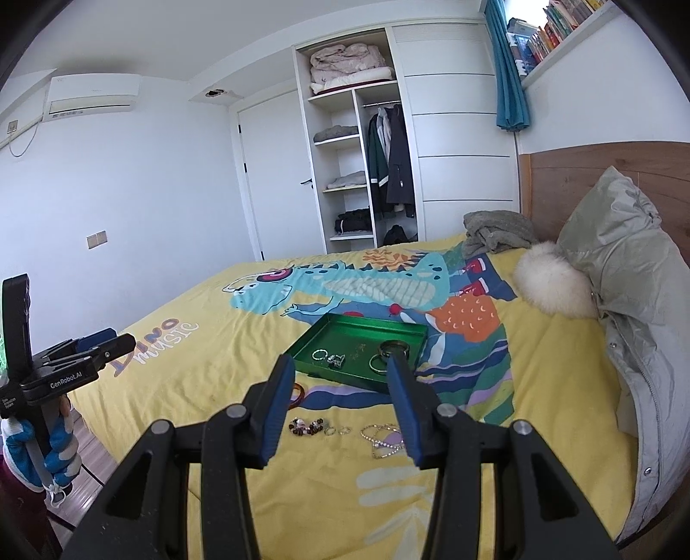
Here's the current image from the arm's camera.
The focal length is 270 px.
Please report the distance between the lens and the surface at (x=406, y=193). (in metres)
about 1.67 m
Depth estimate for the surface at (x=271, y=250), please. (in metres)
about 2.87 m
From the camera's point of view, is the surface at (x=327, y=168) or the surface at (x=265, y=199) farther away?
the surface at (x=265, y=199)
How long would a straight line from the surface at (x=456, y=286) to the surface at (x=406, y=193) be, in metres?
about 1.05 m
